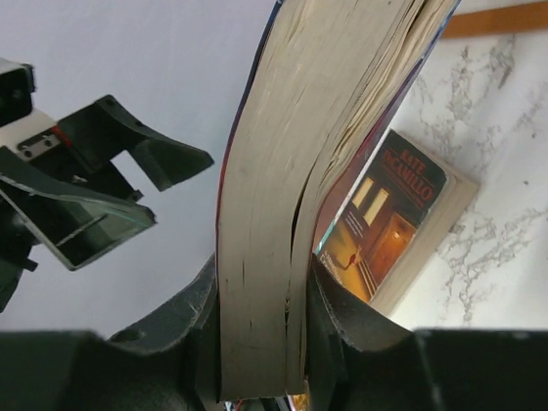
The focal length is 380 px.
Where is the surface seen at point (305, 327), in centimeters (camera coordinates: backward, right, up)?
(-10.9, 0.9, -3.5)

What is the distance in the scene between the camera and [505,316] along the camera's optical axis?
11.20 inches

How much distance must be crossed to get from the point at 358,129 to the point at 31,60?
2.280 feet

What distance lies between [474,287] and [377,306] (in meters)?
0.09

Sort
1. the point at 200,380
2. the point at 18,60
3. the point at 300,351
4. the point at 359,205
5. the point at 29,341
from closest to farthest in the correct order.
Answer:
1. the point at 29,341
2. the point at 200,380
3. the point at 300,351
4. the point at 359,205
5. the point at 18,60

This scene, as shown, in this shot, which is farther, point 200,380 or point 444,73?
point 444,73

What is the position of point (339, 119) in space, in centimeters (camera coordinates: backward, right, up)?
(-9.9, 1.7, 2.2)

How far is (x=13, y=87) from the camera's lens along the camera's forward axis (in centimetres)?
28.8

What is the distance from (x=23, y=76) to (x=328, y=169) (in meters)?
0.30

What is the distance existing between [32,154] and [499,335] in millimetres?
338

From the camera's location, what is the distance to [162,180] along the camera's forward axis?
35.8 cm

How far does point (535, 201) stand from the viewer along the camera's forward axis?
0.928 feet

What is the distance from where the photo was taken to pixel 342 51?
0.10 m

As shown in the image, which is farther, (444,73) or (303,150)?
(444,73)

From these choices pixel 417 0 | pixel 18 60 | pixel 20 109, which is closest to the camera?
pixel 417 0

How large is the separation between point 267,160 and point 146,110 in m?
0.67

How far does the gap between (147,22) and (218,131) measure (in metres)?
0.23

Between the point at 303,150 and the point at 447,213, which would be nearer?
the point at 303,150

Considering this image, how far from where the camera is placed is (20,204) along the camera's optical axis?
263 mm

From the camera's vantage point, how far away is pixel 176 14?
0.66 m

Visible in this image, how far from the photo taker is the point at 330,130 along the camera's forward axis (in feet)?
0.33

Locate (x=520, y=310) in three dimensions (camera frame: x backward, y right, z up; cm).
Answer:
(-27.6, 17.9, -7.6)

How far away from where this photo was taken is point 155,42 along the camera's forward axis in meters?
0.67
